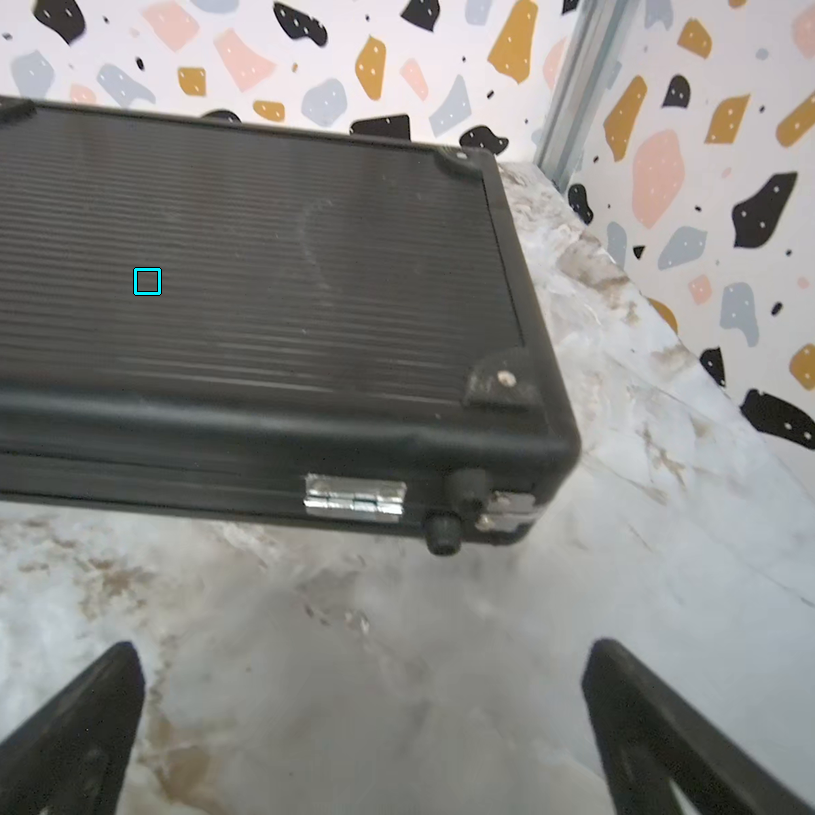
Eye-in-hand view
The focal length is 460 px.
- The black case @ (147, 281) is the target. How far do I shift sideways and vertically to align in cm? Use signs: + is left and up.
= [8.1, 5.1]
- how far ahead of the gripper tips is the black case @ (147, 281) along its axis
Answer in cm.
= 10.5
